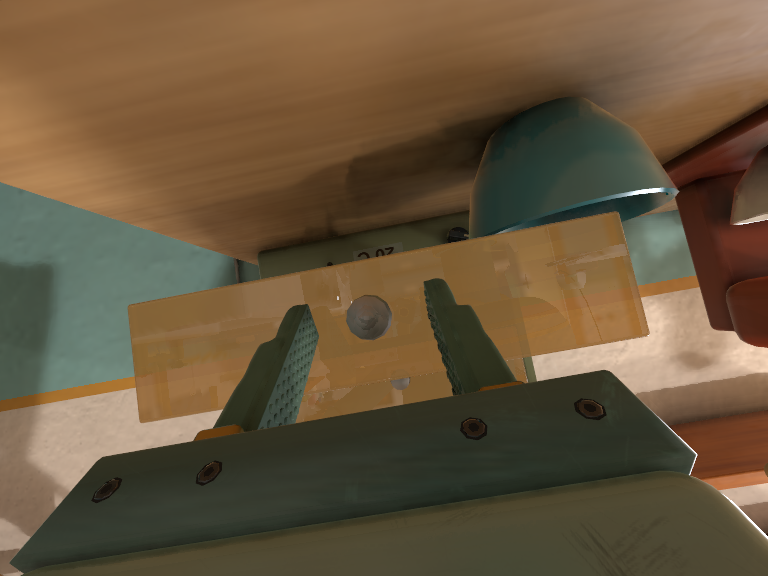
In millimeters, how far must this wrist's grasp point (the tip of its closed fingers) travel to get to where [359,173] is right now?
124

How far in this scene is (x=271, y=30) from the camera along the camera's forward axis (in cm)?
11.0

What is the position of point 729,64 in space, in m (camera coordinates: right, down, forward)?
(0.201, -0.130, 0.179)

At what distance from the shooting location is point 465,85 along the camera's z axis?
0.156 metres

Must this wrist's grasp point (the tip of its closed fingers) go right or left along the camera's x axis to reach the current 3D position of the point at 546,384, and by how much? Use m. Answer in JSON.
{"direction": "right", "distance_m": 0.040}

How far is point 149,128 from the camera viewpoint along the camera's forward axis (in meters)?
0.146

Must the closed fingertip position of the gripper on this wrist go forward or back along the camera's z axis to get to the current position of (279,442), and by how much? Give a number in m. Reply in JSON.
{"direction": "back", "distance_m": 0.091}

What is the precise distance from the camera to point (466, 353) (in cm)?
9.2

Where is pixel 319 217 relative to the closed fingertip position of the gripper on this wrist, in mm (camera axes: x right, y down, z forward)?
(-57, -81, 153)

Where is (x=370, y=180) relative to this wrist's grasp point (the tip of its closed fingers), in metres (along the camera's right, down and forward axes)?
(-0.003, -0.096, 0.092)

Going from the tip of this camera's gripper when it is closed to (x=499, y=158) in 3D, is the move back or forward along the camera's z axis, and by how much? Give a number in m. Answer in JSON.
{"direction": "forward", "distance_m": 0.033}

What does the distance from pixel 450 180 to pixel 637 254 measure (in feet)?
1.942

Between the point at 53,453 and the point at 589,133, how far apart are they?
108.7 cm

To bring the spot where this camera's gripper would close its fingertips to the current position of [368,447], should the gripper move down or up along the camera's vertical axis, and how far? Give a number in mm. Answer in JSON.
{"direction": "down", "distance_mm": 19}

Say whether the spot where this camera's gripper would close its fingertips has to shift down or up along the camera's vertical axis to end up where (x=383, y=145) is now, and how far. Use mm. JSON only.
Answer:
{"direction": "up", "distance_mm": 102}

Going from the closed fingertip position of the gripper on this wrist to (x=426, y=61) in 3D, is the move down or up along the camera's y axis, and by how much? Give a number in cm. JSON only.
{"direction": "up", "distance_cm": 11.1}

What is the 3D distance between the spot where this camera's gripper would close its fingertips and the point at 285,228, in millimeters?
205

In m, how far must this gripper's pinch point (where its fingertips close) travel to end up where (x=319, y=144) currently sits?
0.106

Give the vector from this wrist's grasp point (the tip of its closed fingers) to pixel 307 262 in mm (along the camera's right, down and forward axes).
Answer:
(-85, -42, 219)

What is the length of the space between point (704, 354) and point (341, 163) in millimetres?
812
